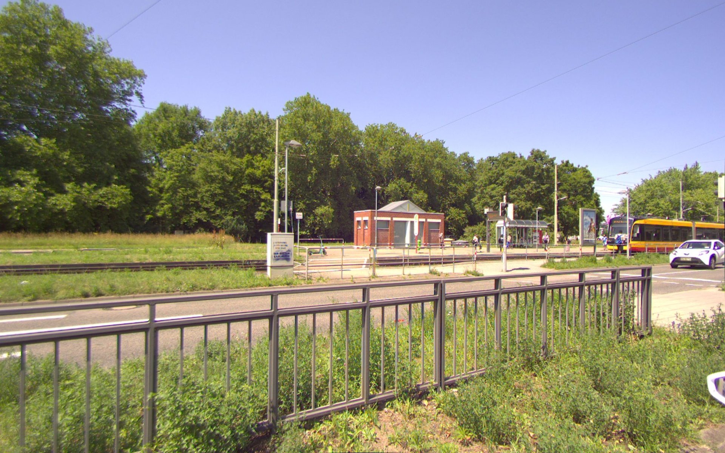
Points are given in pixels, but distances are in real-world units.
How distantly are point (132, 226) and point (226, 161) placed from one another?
593 inches

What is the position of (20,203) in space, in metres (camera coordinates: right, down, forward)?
(-28.07, -2.04, 30.27)

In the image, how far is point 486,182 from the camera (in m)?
66.6

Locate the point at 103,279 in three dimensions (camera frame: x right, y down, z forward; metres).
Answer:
(-6.69, 1.22, 9.49)

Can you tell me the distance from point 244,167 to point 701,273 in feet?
159

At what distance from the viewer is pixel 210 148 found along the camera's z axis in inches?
2276

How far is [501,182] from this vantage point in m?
60.7

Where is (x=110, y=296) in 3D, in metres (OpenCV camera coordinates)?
(-5.96, 1.51, 8.69)

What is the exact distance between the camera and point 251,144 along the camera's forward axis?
5749 cm

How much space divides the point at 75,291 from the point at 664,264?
2579cm

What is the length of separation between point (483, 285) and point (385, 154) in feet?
189

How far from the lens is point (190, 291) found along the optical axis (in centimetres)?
959

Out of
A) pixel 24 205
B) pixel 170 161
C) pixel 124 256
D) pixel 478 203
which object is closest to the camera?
pixel 124 256

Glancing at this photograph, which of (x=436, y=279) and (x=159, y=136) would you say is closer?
(x=436, y=279)

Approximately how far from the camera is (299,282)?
11124mm

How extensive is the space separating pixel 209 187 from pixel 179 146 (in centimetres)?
1654

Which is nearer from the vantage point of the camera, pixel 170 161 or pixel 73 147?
pixel 73 147

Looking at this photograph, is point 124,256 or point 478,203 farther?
point 478,203

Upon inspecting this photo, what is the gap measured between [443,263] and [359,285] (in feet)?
22.7

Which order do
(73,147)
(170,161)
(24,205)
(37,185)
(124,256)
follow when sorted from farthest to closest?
(170,161) > (73,147) > (37,185) > (24,205) > (124,256)

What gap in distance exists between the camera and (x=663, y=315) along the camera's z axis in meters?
6.16

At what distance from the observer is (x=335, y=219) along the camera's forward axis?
59456 mm

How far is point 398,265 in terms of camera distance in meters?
15.9
